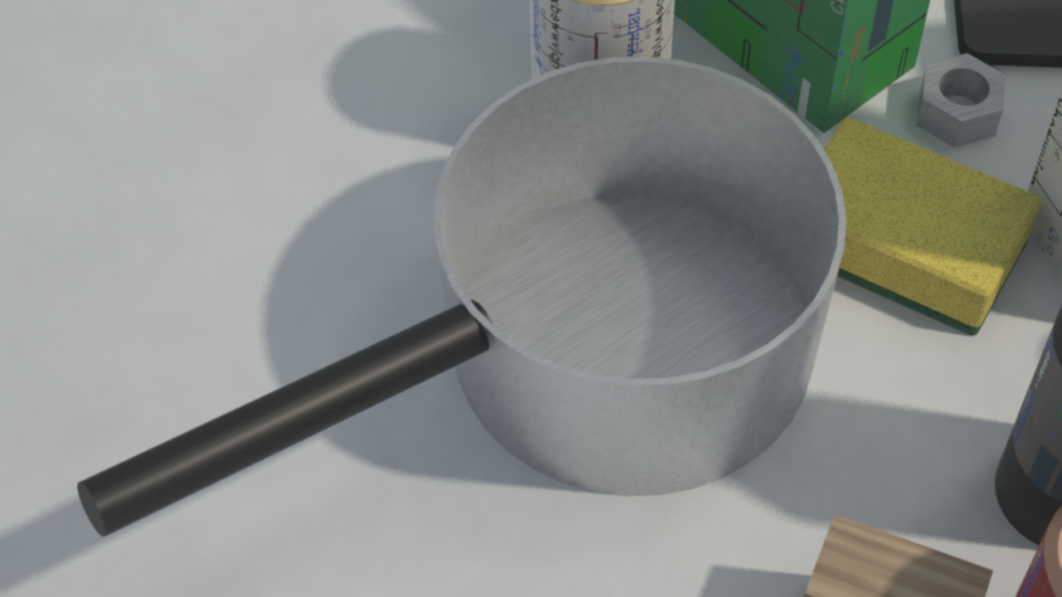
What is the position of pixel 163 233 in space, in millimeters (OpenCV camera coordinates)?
(-176, -31, 859)

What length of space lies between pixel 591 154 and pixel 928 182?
6.10 inches

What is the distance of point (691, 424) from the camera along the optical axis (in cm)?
72.5

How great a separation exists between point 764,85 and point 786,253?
0.375 feet

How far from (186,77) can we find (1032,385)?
451mm

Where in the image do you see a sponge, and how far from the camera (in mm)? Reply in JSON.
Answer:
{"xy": [927, 225], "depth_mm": 808}

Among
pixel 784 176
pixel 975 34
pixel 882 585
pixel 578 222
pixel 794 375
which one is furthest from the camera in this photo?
pixel 975 34

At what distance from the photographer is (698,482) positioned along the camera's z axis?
77.2 cm

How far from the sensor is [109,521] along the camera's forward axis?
25.15 inches

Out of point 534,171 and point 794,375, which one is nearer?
point 794,375

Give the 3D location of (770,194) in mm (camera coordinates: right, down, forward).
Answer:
(109, -47, 814)

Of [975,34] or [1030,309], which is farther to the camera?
[975,34]

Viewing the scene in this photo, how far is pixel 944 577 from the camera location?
0.688m

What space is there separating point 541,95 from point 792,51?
146mm

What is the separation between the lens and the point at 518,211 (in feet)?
2.760

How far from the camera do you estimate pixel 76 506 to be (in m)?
0.776

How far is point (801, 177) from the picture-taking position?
0.781 m

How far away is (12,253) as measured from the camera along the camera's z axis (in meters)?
0.854
